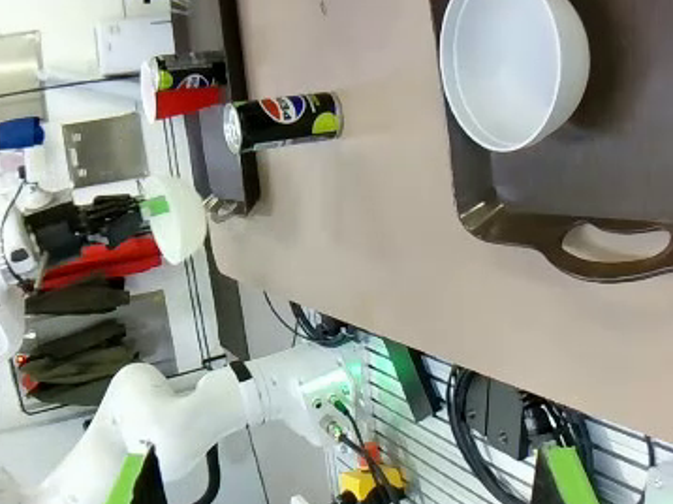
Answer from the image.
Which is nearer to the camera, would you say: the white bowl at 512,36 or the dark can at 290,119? The white bowl.
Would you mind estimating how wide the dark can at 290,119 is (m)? Roughly 0.046 m.
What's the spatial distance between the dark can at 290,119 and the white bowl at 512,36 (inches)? Roughly 11.7 in.
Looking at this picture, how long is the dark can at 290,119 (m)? Roughly 0.123 m.
